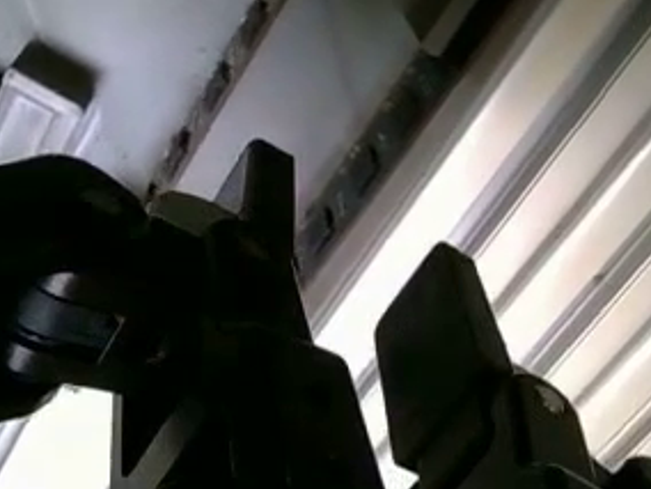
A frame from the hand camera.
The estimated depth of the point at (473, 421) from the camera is 11.9 centimetres.
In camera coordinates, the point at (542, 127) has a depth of 21.5 centimetres.
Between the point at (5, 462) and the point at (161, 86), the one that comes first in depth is the point at (161, 86).
